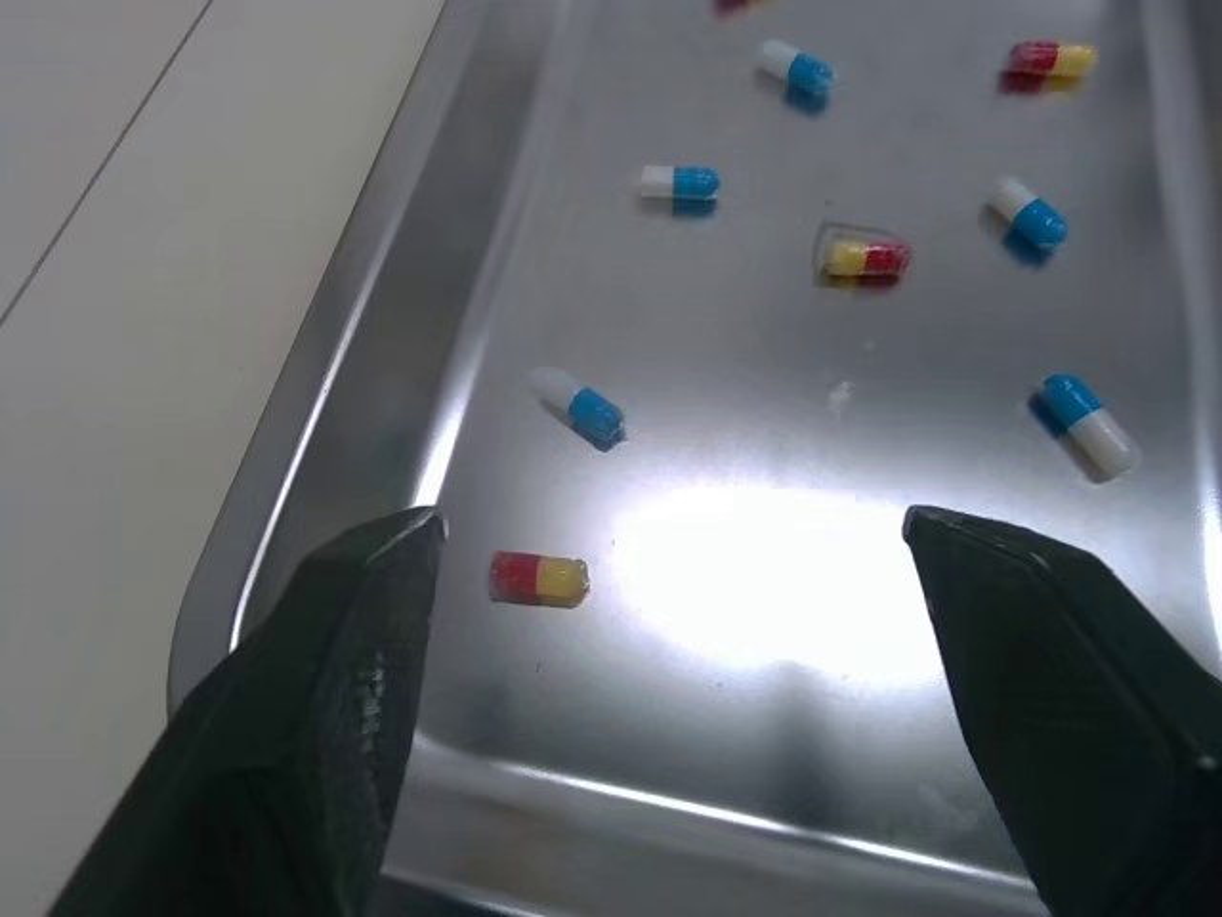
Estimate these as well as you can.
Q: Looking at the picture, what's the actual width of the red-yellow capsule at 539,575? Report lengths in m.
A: 0.010 m
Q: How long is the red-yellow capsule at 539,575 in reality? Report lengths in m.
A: 0.021 m
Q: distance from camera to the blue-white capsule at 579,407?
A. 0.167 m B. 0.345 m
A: A
